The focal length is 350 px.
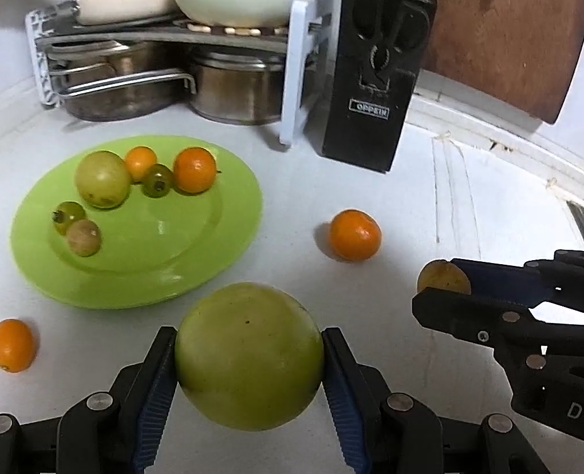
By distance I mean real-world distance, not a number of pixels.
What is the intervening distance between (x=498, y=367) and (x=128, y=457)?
25.8 cm

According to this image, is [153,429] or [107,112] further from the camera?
[107,112]

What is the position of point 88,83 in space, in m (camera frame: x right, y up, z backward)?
(-0.234, 0.186, -0.336)

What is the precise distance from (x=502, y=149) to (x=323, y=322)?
17.48 inches

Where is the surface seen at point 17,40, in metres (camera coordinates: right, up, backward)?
(-0.387, 0.296, -0.336)

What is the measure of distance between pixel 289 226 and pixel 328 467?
0.639 ft

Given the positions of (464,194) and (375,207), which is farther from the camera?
(464,194)

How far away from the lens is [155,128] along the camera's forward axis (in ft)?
1.33

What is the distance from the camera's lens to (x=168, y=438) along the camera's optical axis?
0.16m

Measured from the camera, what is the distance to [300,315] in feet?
0.34

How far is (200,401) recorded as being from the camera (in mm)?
91

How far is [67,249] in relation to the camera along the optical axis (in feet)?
0.78

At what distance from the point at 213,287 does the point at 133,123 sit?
29.2 cm

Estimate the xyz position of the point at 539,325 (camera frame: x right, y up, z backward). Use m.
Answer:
(0.089, -0.030, -0.100)

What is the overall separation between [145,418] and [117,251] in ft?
0.68

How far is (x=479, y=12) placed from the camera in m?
0.35

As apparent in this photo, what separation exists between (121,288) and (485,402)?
10.37 inches

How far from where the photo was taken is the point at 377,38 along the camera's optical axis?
281 mm

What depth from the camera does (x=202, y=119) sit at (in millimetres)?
431

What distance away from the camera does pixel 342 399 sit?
0.291 feet

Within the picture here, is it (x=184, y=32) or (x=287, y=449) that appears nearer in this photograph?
(x=287, y=449)

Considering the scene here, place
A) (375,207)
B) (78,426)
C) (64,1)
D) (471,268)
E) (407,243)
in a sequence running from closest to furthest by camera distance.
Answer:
1. (78,426)
2. (471,268)
3. (407,243)
4. (375,207)
5. (64,1)

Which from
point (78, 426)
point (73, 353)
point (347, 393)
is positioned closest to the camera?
point (78, 426)
